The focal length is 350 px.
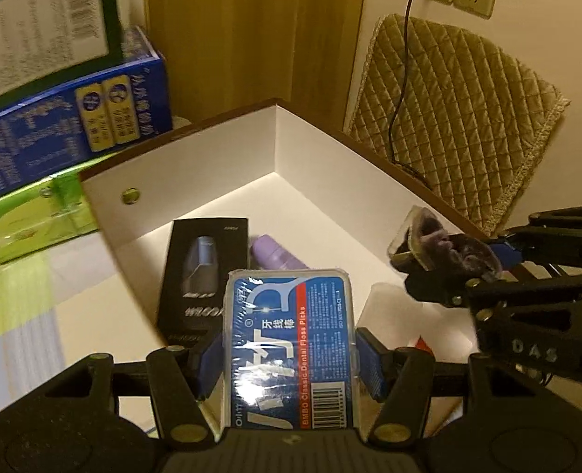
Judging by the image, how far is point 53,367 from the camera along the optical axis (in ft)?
0.880

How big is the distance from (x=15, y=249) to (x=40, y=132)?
16.1 cm

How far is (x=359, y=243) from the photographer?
40.1 cm

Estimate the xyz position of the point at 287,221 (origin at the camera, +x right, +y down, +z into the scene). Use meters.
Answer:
(-0.004, -0.019, 0.419)

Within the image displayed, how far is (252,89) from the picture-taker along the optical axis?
663 mm

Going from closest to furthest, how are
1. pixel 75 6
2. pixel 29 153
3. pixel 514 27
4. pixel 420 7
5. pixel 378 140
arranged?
pixel 75 6
pixel 29 153
pixel 514 27
pixel 420 7
pixel 378 140

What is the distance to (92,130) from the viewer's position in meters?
0.310

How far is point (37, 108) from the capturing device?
0.257 metres

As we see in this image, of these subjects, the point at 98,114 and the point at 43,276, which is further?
the point at 43,276

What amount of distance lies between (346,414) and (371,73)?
2.407 feet

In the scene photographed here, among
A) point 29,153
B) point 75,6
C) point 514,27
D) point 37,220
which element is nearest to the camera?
point 75,6

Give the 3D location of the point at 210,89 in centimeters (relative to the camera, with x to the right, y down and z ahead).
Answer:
(-15.0, -27.5, 59.8)

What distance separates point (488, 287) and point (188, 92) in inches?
23.04

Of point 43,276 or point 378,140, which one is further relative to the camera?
point 378,140

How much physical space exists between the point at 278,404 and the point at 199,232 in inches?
9.50

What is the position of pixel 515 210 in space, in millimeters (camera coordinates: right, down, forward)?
(482, -60, 634)

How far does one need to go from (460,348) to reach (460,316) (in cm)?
3.3

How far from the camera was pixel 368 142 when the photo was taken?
783mm

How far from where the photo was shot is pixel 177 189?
0.380 meters

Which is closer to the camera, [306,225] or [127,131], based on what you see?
[127,131]

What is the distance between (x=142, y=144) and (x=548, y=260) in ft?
1.150

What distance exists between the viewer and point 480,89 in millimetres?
530

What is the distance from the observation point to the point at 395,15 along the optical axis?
0.609 metres
